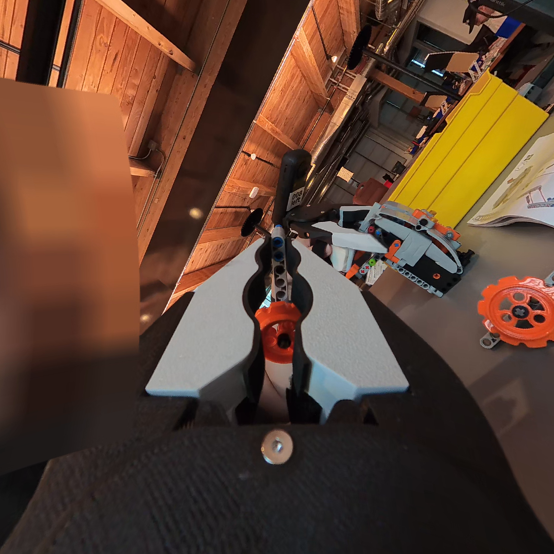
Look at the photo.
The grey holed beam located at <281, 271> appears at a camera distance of 0.14m.
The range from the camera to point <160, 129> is 3.10m.
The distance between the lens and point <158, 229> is 3.52m.
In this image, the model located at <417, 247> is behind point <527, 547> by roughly 0.24m.
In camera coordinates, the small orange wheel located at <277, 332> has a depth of 0.13m.
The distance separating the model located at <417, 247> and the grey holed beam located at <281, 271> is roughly 0.21m.
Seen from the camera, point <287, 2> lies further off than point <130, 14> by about 0.43m.
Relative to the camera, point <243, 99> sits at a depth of 2.73m.
